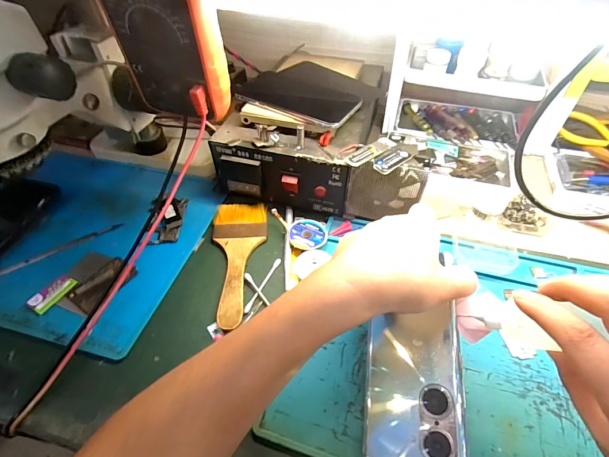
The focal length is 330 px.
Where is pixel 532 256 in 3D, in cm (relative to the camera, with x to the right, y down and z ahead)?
(25.2, 3.1, 36.3)

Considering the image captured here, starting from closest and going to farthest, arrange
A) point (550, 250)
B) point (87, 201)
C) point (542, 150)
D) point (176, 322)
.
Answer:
point (176, 322), point (550, 250), point (87, 201), point (542, 150)

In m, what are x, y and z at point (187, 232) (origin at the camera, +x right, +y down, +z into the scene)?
(-0.139, 0.005, 0.395)

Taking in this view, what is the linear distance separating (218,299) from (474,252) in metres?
0.278

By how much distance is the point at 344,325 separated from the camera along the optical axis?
192 mm

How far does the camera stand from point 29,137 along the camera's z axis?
276 millimetres

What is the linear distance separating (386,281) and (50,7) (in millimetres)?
607

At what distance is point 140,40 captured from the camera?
0.889ft

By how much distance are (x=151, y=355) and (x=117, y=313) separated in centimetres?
5.9

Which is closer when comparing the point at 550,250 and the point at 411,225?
the point at 411,225

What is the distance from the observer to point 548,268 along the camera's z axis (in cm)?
34.9

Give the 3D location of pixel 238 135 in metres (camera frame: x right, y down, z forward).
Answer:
(-0.073, -0.104, 0.375)

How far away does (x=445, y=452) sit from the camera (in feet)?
0.700

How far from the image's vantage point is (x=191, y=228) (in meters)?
0.398

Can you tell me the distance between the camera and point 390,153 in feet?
1.138

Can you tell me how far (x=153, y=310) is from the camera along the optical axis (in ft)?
1.079

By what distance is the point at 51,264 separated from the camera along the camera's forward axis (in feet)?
1.190

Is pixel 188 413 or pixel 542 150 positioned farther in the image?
pixel 542 150

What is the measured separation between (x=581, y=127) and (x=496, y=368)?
41.8 centimetres

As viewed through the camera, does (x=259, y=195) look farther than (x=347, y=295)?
Yes

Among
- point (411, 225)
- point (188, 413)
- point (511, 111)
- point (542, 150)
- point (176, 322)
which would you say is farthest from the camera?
point (511, 111)

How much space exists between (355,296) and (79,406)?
26.1 cm

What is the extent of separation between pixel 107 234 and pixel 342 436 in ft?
1.088
